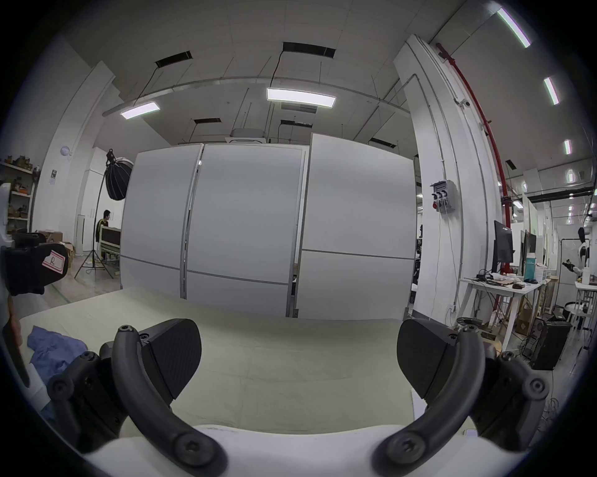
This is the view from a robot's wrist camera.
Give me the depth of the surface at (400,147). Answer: Looks like 624 centimetres.
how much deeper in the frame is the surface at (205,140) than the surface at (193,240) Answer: Looks like 550 centimetres.
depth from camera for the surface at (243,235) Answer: Around 143 centimetres.
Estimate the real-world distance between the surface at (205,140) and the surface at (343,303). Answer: I'd say 900 centimetres.
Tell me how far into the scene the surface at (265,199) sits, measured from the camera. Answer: The surface at (265,199) sits about 145 centimetres away.
